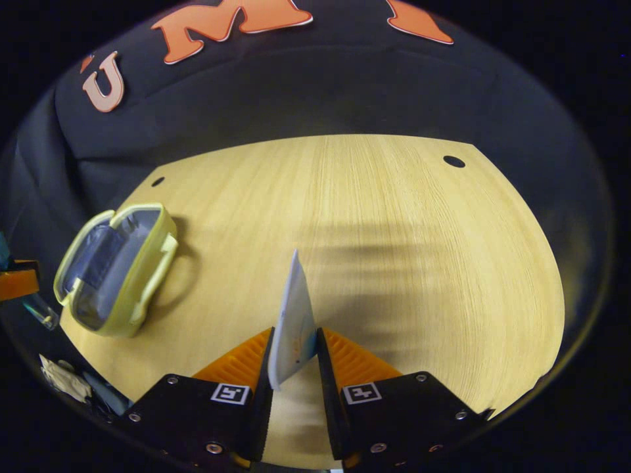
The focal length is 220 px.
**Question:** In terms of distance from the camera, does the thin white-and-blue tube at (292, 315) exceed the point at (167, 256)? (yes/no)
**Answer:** no

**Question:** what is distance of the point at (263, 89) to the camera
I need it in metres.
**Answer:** approximately 0.381 m

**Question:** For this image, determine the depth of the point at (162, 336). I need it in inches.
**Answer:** approximately 8.5 in

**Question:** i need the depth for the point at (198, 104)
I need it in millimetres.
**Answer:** approximately 399 mm

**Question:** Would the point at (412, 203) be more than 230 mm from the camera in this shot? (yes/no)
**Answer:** yes

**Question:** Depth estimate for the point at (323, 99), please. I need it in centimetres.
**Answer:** approximately 41.2 cm

